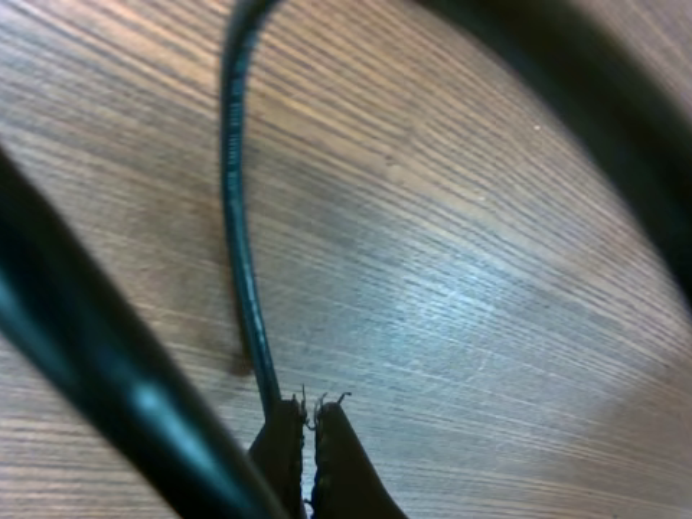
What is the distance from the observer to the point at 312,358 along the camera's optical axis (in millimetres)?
144

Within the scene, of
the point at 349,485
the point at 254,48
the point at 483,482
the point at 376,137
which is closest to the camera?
the point at 349,485

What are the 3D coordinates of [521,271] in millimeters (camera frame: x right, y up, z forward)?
(66, -5, 182)

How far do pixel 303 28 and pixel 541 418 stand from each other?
18.3 centimetres

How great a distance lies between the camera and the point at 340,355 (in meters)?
0.149

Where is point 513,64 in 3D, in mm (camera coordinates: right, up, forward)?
(55, 65, 159)

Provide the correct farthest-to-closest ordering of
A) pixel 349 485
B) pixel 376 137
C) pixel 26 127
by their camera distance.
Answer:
pixel 376 137 > pixel 26 127 > pixel 349 485

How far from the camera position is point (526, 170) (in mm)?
172

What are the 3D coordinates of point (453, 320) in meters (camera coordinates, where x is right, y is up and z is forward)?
(0.038, -0.022, 0.170)

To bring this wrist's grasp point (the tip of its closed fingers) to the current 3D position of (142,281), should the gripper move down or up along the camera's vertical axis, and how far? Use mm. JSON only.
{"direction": "up", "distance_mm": 28}

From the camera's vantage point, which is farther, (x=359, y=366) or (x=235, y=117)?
(x=359, y=366)

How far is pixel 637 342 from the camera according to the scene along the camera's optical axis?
9.15 inches

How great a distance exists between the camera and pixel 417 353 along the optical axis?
0.165 m

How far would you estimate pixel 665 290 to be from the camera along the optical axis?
9.22 inches

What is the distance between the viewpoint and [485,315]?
0.177 m

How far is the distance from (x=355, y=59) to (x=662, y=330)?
21.0 centimetres

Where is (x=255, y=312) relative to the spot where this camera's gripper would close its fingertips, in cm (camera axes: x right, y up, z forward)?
(-1.8, 1.9, 3.6)

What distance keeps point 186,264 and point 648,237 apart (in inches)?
7.95

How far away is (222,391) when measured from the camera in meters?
0.132

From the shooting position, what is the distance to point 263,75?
119mm

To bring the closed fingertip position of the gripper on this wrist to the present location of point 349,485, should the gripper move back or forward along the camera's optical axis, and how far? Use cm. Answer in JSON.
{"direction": "back", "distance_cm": 3.3}

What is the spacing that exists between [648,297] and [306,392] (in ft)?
0.576

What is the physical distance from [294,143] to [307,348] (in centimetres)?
6.1

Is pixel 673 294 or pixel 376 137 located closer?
pixel 376 137

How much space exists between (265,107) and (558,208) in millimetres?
121

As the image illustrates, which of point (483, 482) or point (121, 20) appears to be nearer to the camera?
point (121, 20)

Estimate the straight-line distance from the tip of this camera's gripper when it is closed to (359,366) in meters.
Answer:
0.061
